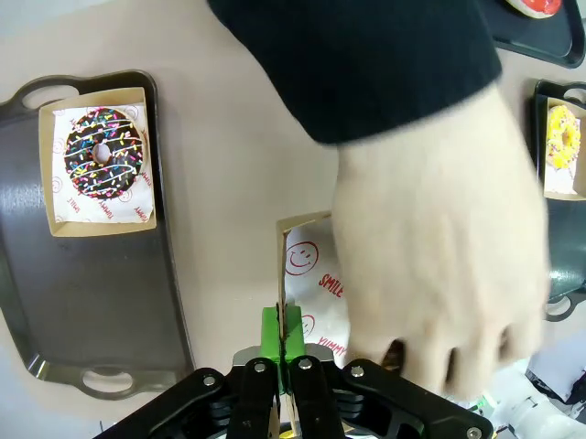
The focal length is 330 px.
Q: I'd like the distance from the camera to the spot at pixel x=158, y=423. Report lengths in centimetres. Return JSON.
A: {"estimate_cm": 7.3}
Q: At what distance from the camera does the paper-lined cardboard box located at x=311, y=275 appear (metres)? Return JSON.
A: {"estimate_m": 0.156}
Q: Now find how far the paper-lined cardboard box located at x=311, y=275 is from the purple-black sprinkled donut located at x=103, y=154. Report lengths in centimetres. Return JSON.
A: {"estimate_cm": 25.1}
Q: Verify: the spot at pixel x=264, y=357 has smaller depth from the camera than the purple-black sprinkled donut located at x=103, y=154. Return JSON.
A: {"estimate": true}
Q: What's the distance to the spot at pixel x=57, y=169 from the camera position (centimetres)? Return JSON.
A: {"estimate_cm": 28.9}
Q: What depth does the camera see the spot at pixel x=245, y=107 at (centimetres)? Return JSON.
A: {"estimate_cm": 33.4}
